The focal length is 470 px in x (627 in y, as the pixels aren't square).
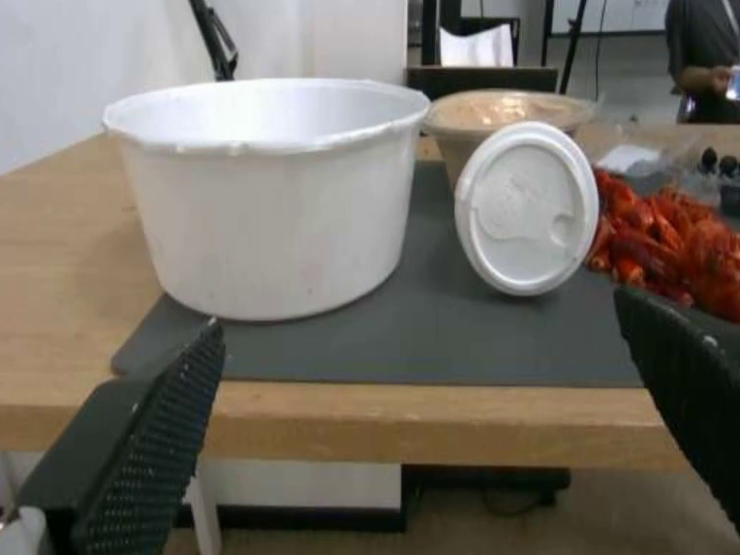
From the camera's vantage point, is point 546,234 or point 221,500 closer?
point 546,234

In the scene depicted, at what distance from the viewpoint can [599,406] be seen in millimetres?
248

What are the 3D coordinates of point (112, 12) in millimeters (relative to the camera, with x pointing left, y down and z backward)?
(448, -347, -818)

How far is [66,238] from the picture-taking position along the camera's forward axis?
0.439 m

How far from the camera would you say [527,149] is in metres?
0.301

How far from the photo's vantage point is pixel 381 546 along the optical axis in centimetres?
112.1

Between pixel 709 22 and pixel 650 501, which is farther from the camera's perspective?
pixel 709 22

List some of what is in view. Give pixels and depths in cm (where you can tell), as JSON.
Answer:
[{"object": "beige shallow bowl", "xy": [508, 110]}, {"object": "big white bowl", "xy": [270, 197], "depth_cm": 27.3}, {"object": "white-lidded clear cup", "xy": [526, 207]}]

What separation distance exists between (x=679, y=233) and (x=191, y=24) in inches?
30.49

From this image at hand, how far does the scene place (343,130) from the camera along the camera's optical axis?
1.473ft

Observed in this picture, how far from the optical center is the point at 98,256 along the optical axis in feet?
1.338

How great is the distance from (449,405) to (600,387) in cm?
8.6

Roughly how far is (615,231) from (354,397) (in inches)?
9.30

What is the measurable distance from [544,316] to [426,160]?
0.332 metres

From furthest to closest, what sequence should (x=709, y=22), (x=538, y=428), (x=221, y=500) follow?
(x=709, y=22)
(x=221, y=500)
(x=538, y=428)

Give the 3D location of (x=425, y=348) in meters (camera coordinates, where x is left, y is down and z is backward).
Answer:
(-0.034, 0.033, -0.291)

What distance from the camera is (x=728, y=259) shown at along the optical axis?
316 millimetres

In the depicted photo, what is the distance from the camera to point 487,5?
2448mm
